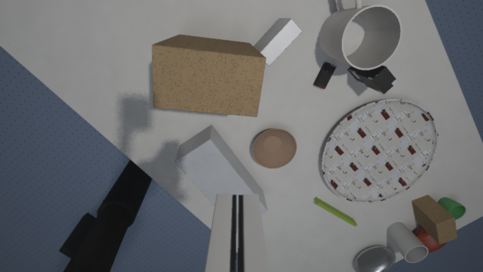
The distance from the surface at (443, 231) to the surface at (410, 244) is 8.0 centimetres.
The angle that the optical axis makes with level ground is 65 degrees.
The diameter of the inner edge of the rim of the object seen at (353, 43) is 9.3 centimetres.
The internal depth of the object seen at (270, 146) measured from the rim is 2.7 centimetres.
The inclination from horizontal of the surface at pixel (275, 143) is 0 degrees.
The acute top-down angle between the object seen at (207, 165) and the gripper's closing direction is 56 degrees.
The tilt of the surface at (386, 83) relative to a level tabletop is 0 degrees.
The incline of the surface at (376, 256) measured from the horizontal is 0 degrees.
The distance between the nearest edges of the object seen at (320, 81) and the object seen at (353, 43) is 1.2 centimetres.
